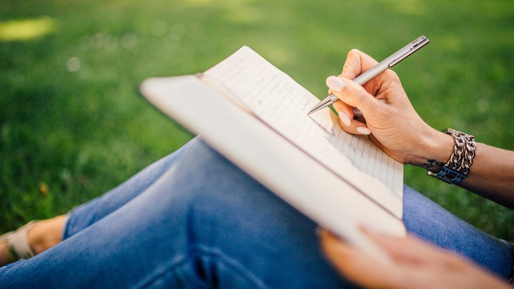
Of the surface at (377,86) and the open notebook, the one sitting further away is the surface at (377,86).
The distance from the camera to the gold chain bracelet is 0.354 meters.
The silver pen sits 0.364 meters from the camera.
